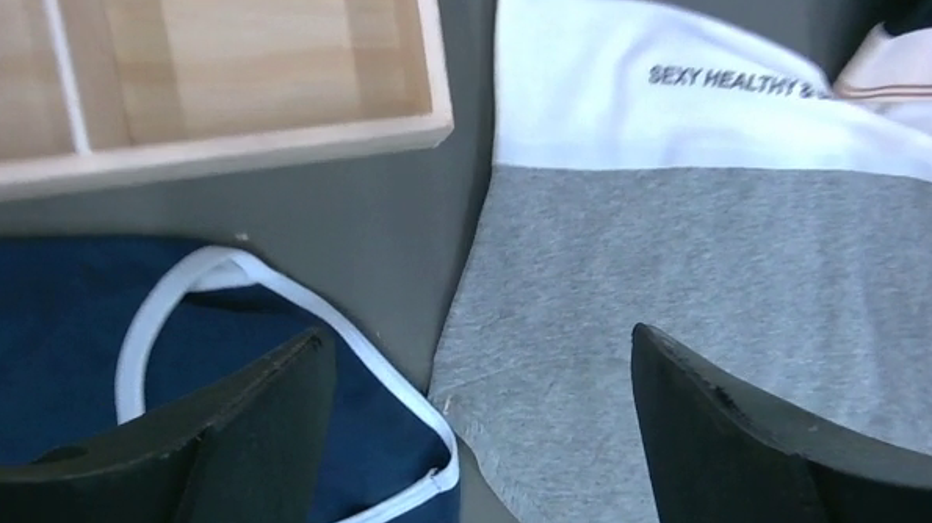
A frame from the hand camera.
<question>If you were moving the grey cloth seen at (818, 284) instead, would you move it left or right, as the camera sees it, to put it dead centre?</question>
<answer>left</answer>
<question>Which vertical edge of the picture, left or right, is furthest from the navy cloth seen at (52, 301)?</question>
<answer>right</answer>
<question>Should a rope on the navy cloth seen at (52, 301) be pulled leftwards to centre it in the frame?</question>
<answer>no</answer>
